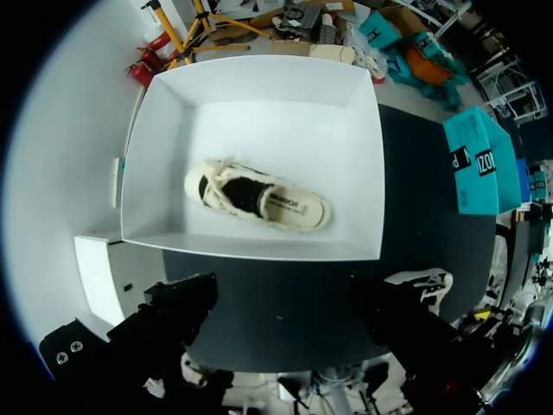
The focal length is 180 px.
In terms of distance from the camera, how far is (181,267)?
34.2cm

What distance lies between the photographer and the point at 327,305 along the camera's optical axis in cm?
34.6

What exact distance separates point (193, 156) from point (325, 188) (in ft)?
0.91

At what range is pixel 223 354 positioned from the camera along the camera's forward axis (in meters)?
0.35

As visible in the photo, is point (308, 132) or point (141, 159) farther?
point (308, 132)

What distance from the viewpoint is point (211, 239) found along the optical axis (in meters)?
0.29

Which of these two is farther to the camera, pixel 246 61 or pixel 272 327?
pixel 272 327

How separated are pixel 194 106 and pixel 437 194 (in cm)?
64.1

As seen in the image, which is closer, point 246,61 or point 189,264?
point 246,61

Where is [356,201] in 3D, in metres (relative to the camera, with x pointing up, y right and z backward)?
(0.019, 0.124, -0.288)

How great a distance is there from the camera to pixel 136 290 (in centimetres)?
51.4

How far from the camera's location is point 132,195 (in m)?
0.22

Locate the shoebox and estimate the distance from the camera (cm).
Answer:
[363, 156], 26.0 cm

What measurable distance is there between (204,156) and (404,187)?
443 mm

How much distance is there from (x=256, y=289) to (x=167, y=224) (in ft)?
0.76

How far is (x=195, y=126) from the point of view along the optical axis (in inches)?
13.26

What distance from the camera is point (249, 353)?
0.35m

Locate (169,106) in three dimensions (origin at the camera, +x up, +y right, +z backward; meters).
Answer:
(0.219, -0.232, -0.278)
